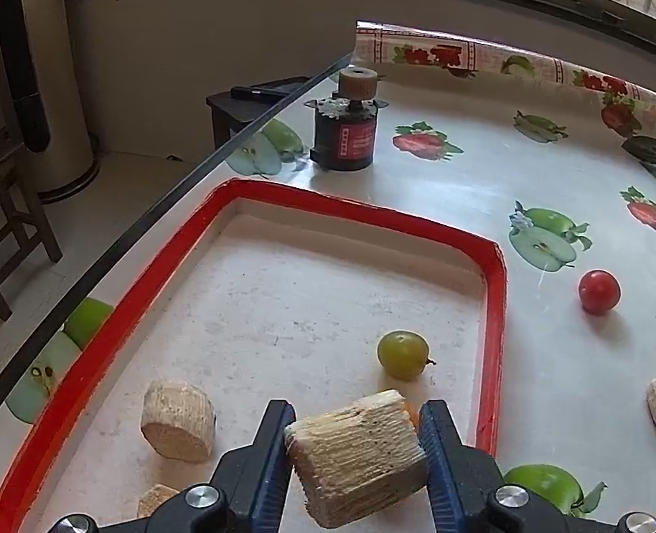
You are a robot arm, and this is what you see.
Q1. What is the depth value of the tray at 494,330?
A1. 0.243 m

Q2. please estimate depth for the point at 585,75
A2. 0.495 m

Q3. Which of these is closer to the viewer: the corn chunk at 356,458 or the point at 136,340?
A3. the corn chunk at 356,458

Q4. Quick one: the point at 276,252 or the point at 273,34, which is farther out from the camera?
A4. the point at 273,34

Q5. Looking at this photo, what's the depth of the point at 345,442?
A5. 0.102 m

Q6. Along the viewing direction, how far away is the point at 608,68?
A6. 1.081 m

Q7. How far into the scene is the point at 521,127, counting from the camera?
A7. 0.523 m

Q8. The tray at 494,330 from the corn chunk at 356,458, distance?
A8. 0.170 m

